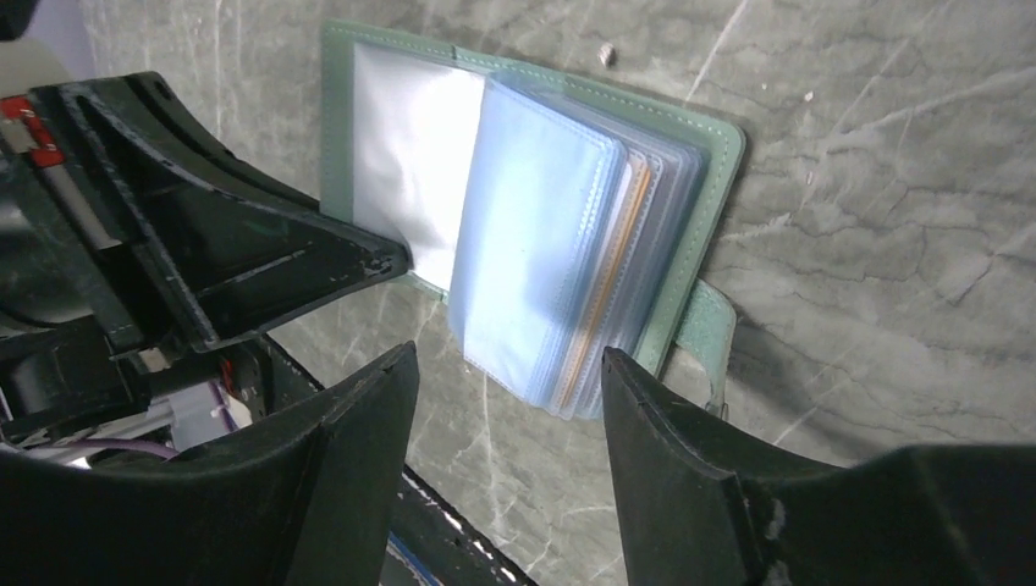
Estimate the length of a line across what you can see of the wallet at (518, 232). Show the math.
Actual size ≈ 10.3 cm
Edge pixels: (485, 371), (558, 73)
Size in pixels = √((558 - 485)² + (371 - 73)²) = 307 px
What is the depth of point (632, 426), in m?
0.10
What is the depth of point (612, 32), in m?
0.15
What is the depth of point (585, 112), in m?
0.15
